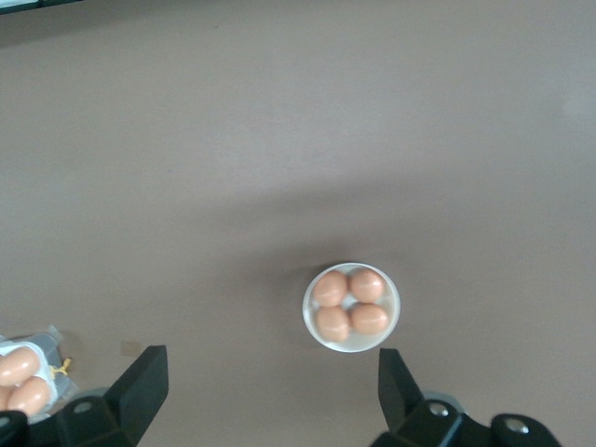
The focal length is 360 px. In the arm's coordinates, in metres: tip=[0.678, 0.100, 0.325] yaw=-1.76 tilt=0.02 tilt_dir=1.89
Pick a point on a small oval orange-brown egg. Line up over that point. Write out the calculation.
Small oval orange-brown egg: at (369, 317)
Where the gripper would land: (294, 238)
Error right in the image ≈ 0.095 m
Error up in the image ≈ -0.096 m
Image right, in the arm's axes = (cos(yaw), sin(yaw)) = (cos(-1.76), sin(-1.76)) = (-0.188, -0.982)
Image up, in the arm's axes = (-sin(yaw), cos(yaw)) = (0.982, -0.188)
Move = error right × image right + error up × image up = 0.095 × (-0.188, -0.982) + (-0.096) × (0.982, -0.188) = (-0.112, -0.075) m
Goal = tip + move = (0.678, 0.100) + (-0.112, -0.075) = (0.566, 0.025) m
Length of the move = √((-0.112)² + (-0.075)²) = 0.135 m
Lined up before the move (within 0.02 m)? 0.135 ≥ 0.02, so no
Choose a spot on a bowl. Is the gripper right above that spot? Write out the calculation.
Bowl: at (357, 342)
Where the gripper would land: (294, 238)
Error right in the image ≈ 0.081 m
Error up in the image ≈ -0.132 m
Image right, in the arm's axes = (cos(yaw), sin(yaw)) = (cos(-1.76), sin(-1.76)) = (-0.188, -0.982)
Image up, in the arm's axes = (-sin(yaw), cos(yaw)) = (0.982, -0.188)
Move = error right × image right + error up × image up = 0.081 × (-0.188, -0.982) + (-0.132) × (0.982, -0.188) = (-0.145, -0.055) m
Goal = tip + move = (0.678, 0.100) + (-0.145, -0.055) = (0.533, 0.045) m
Length of the move = √((-0.145)² + (-0.055)²) = 0.155 m
Lined up (within 0.02 m)? 0.155 ≥ 0.02, so no
